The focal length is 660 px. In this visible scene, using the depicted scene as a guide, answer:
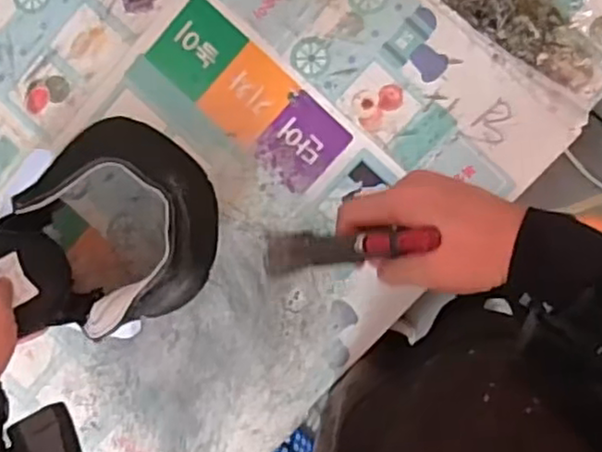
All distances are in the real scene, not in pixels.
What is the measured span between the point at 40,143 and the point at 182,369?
0.28 meters

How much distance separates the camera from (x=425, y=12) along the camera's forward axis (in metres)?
0.63

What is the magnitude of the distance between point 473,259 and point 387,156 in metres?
0.26

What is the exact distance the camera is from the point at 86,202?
28.83 inches

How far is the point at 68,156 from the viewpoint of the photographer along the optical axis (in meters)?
0.61

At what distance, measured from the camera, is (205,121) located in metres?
0.69

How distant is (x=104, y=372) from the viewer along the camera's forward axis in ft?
2.45

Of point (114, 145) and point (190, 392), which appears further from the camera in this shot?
point (190, 392)

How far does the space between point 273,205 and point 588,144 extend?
0.90 m

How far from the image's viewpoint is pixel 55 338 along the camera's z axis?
75.3 cm

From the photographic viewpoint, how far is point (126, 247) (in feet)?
2.35

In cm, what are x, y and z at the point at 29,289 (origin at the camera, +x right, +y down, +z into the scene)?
(-22.1, 5.0, 56.4)

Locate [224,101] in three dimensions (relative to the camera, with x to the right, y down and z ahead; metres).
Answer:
(-0.078, -0.129, 0.680)

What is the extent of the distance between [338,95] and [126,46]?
0.23m

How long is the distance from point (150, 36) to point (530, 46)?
385 millimetres

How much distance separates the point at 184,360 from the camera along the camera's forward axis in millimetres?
730

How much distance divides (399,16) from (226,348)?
38.6 centimetres

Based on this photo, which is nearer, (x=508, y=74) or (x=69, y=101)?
(x=508, y=74)

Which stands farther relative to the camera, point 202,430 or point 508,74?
point 202,430

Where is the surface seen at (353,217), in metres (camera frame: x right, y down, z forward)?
(0.037, -0.007, 0.460)

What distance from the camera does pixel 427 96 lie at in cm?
64.6
